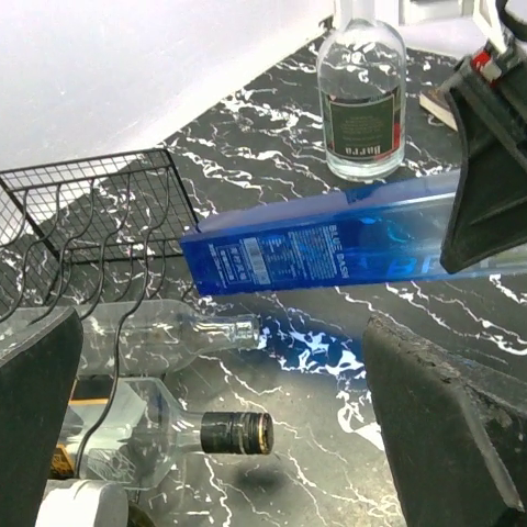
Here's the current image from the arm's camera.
how wide the dark bottle cap is?
A. 2.8 cm B. 0.4 cm C. 0.8 cm D. 1.5 cm
-> A
how long the dark bottle cap in real life
A. 3.1 cm B. 1.9 cm C. 5.1 cm D. 8.3 cm
-> C
Can you tell how far the dark bottle cap is from the camera?
A. 71.8 cm B. 6.9 cm C. 32.9 cm D. 15.1 cm
-> C
If I drew a straight line from the dark bottle cap at column 235, row 430 to the wine bottle at column 167, row 334, how long would it be?
A. 27.5 cm B. 11.6 cm C. 42.4 cm D. 17.9 cm
-> B
What's the camera depth reading for the wine bottle at column 167, row 334?
A. 41.4 cm B. 16.7 cm C. 65.1 cm D. 26.3 cm
-> A
